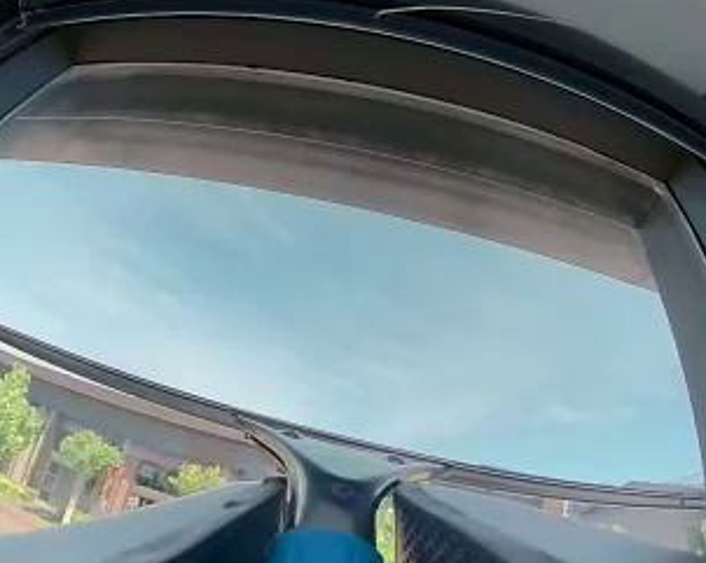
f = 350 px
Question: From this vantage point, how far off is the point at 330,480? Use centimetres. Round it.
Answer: 10 centimetres

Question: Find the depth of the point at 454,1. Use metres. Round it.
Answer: 0.26 metres

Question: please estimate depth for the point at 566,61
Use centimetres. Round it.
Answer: 26 centimetres

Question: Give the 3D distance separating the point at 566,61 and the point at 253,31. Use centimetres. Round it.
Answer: 29 centimetres

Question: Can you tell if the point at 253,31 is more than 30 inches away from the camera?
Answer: no

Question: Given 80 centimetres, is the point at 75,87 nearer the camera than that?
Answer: yes

